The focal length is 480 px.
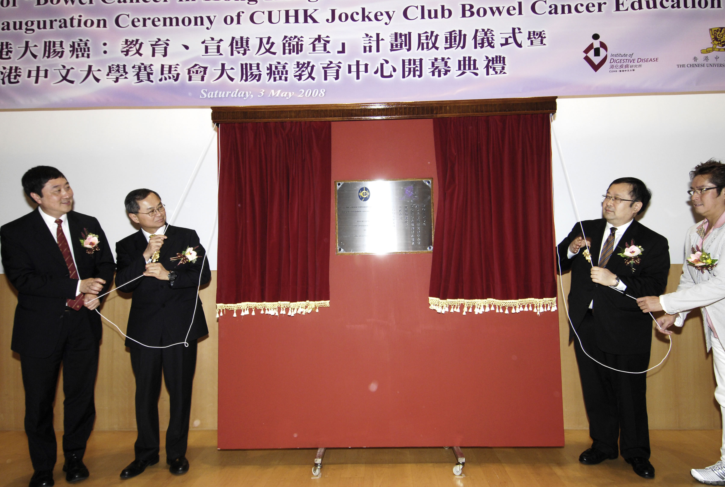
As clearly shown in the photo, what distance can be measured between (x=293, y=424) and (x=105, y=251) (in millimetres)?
1586

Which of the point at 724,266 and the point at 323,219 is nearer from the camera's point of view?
the point at 724,266

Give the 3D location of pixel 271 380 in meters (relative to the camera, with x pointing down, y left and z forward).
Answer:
(0.86, 0.57, 3.01)

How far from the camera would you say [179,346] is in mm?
2811

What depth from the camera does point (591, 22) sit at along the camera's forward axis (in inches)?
127

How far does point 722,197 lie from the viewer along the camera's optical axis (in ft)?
8.09

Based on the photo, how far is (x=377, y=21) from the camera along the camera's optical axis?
129 inches

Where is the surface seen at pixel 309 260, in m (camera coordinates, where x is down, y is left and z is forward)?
(0.11, 0.33, 2.98)

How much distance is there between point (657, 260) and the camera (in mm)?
2727

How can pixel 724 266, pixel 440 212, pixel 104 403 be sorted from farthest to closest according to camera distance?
pixel 104 403 > pixel 440 212 > pixel 724 266

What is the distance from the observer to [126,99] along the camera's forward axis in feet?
11.0

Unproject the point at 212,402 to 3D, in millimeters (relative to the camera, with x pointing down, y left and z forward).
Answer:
(1168, 1105, 3520)

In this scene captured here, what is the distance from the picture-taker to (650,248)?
2.72 meters

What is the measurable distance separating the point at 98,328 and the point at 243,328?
843mm

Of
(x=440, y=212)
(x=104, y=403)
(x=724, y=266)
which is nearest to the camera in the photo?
(x=724, y=266)

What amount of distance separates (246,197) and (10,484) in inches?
81.8

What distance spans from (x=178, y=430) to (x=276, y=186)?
1.57m

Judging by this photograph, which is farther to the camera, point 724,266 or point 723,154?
point 723,154

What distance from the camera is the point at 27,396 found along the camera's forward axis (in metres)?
2.63

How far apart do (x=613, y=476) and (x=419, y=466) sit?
1068 mm

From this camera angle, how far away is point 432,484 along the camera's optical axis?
102 inches

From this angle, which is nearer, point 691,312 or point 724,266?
point 724,266

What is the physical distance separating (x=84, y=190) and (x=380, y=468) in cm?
292
